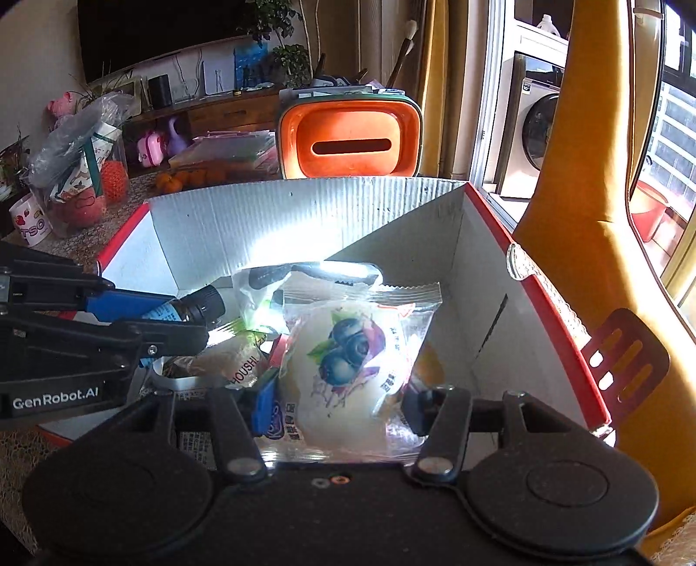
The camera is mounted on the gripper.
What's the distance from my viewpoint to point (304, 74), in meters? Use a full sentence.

The range from the camera to point (304, 74) is 1.456 meters.

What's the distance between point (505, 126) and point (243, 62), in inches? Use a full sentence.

Taking depth into account, point (505, 126) and point (243, 62) are 59.1 inches apart.

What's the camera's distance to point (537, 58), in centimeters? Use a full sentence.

Point (537, 58) appears at a camera distance of 104.9 centimeters.

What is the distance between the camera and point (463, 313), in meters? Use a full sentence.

Point (463, 313) lies at roughly 0.262 meters from the camera.

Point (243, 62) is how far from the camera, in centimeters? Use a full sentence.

From where the picture was taken, point (243, 62) is about 147.4 centimeters away.

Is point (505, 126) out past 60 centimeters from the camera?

Yep.

